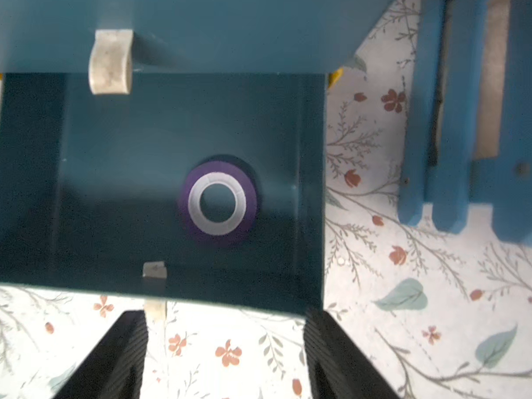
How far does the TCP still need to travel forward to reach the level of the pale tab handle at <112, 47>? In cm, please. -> About 4.9 centimetres, forward only.
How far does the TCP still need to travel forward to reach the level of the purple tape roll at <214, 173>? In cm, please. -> About 11.9 centimetres, forward only.
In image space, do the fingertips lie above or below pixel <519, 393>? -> In the 2D image, the fingertips are above pixel <519, 393>.
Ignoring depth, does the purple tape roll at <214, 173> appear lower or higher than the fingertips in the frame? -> The purple tape roll at <214, 173> is higher in the frame.
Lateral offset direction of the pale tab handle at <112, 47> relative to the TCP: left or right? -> Left for the pale tab handle at <112, 47>.
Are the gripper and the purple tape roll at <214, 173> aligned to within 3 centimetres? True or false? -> True
